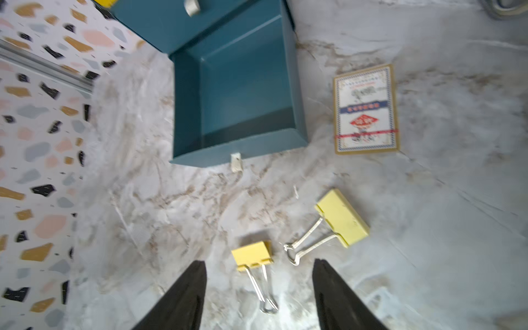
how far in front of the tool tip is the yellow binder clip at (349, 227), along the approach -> 7.8 cm.
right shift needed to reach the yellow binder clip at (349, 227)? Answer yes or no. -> yes
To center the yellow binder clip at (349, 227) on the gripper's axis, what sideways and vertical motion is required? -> 8.9 cm to the right / 4.9 cm down.
